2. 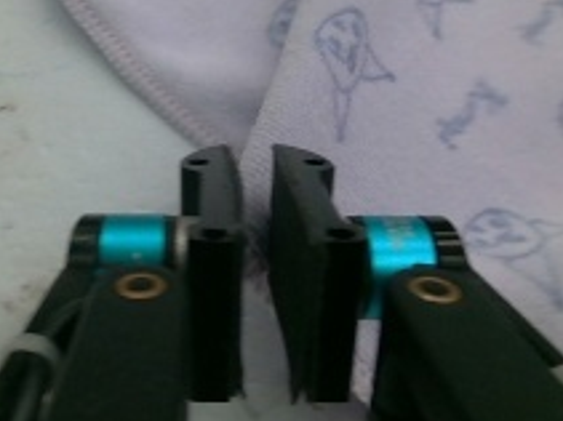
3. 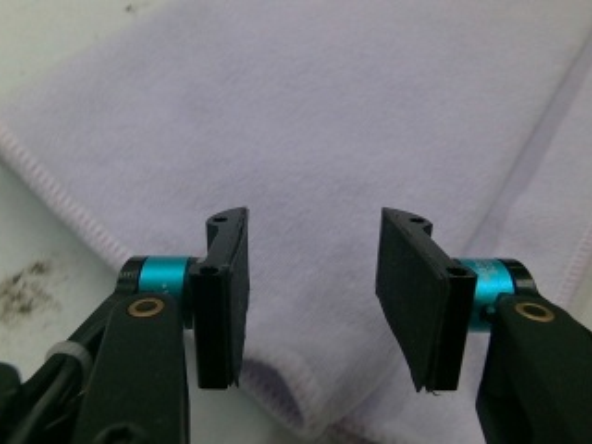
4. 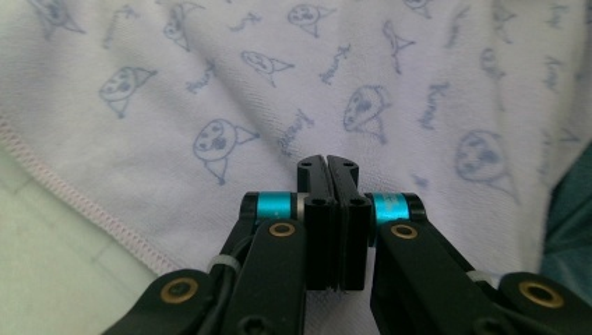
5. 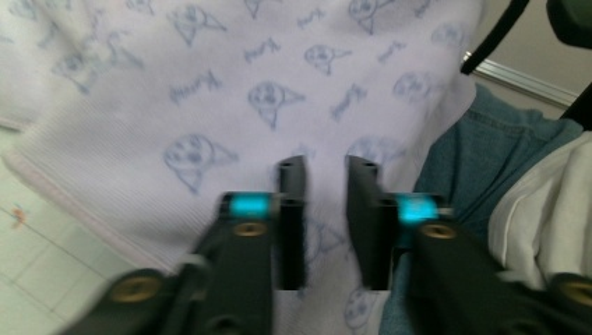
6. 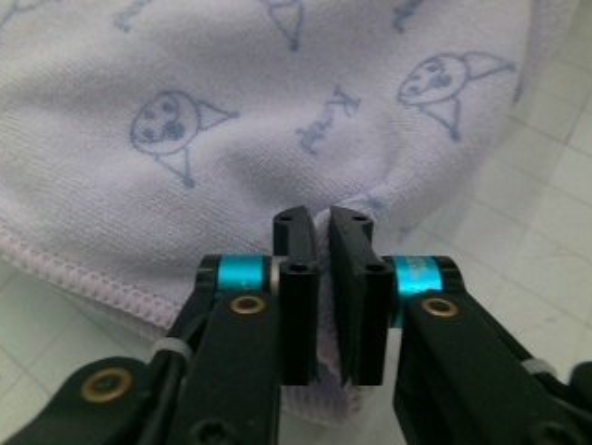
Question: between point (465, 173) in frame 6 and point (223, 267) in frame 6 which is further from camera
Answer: Point (465, 173) in frame 6

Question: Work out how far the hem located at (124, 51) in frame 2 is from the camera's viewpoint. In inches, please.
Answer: 6.2 inches

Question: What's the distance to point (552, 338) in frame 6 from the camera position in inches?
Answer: 4.5 inches

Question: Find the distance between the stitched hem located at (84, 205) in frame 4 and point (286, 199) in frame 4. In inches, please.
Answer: 3.4 inches

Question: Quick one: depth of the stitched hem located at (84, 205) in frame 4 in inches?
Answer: 4.7 inches

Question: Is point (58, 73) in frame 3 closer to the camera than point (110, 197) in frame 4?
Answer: No

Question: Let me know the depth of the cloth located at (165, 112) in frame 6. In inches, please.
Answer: 4.2 inches

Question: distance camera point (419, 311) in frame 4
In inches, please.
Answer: 2.2 inches

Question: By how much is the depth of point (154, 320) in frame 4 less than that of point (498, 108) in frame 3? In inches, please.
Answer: 5.7 inches

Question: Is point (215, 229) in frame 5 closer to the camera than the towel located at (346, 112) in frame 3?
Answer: Yes

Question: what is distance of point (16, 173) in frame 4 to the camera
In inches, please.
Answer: 4.9 inches

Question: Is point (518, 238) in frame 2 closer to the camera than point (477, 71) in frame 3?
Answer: Yes

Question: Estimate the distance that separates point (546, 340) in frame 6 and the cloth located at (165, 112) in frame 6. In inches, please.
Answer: 4.9 inches

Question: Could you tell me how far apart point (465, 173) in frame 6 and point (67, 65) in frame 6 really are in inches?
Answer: 4.5 inches

